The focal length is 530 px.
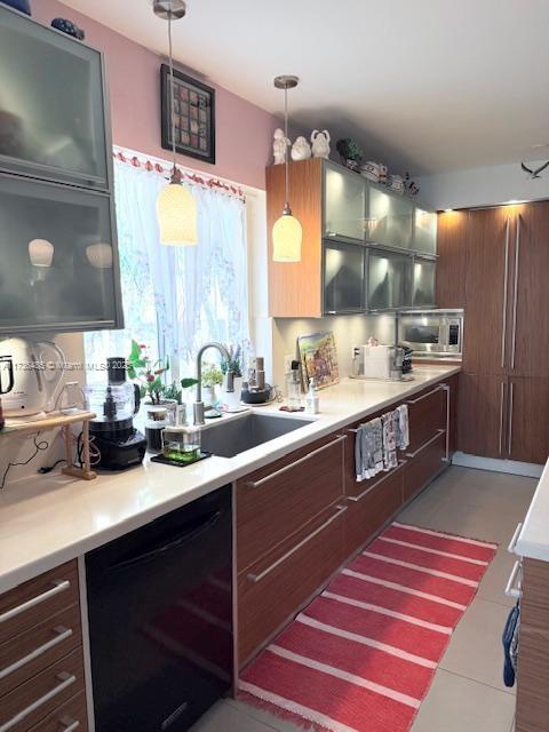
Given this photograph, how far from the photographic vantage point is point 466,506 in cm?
363

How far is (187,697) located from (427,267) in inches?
141

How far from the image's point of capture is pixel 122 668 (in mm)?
1420

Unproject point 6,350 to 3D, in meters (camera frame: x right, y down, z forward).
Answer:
(-0.87, -0.05, 1.71)

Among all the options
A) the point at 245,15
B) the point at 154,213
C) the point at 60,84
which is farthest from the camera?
the point at 154,213

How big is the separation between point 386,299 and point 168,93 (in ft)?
6.60

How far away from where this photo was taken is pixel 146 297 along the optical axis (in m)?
2.40

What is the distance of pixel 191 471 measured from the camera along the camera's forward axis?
177 cm

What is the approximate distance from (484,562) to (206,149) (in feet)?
8.43

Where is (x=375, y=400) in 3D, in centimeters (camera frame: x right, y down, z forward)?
(57, 20, 296)

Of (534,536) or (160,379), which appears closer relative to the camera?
(534,536)

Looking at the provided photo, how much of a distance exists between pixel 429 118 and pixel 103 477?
265cm

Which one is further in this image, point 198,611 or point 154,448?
point 154,448

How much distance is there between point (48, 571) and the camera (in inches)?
47.2

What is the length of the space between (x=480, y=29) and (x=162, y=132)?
134cm

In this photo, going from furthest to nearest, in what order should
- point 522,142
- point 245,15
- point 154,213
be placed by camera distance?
point 522,142
point 154,213
point 245,15

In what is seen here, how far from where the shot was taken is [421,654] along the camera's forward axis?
2113mm

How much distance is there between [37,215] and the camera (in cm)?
150

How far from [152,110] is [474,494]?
3.26m

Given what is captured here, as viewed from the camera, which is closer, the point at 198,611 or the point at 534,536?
the point at 534,536

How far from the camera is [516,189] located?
13.3 ft

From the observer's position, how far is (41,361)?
179 centimetres

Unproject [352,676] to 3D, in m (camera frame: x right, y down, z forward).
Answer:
(0.30, 1.17, 1.99)
